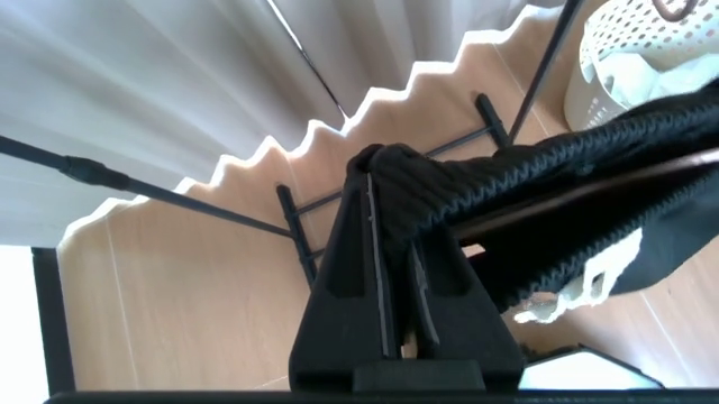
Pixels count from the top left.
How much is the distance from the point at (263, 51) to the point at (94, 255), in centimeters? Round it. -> Just about 123 cm.
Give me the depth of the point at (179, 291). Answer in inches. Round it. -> I'd say 55 in.
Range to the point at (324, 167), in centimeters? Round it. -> 137 cm, roughly.
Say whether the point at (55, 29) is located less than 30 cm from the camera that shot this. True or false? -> False
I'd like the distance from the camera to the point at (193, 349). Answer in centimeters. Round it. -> About 132 cm.
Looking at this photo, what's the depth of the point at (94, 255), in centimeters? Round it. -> It's about 156 cm away.
